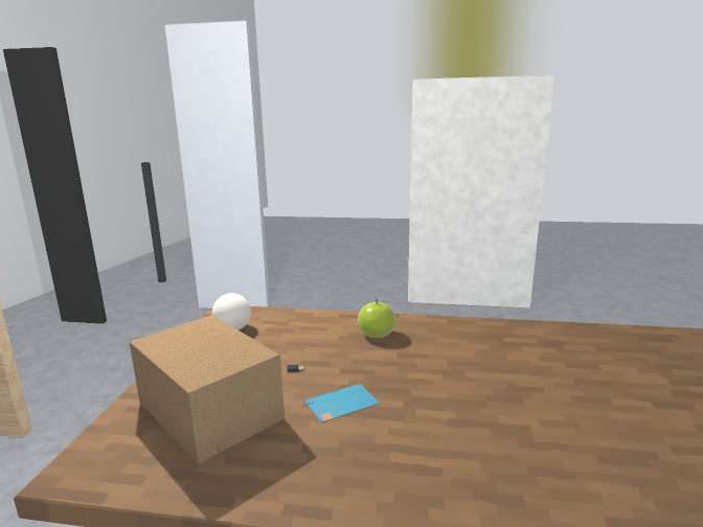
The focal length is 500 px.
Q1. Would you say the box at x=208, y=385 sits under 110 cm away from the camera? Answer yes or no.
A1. yes

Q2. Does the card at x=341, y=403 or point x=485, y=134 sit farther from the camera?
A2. point x=485, y=134

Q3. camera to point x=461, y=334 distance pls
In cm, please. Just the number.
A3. 85.7

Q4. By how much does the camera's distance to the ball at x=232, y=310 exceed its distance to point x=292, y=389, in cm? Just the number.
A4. 14.3

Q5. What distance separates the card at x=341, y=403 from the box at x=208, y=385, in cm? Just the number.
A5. 19.5

